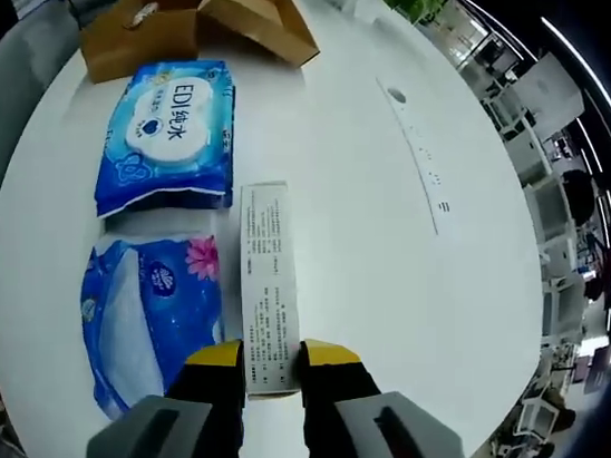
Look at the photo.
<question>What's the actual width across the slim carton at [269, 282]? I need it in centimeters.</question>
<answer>I'd put it at 2.7 cm.</answer>
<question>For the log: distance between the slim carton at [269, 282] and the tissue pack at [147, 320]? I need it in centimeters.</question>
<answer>They're about 7.1 cm apart.</answer>
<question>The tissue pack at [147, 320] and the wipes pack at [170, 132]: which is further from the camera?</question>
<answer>The wipes pack.</answer>
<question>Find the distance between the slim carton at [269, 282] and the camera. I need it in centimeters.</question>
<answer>Depth: 11.2 cm.</answer>
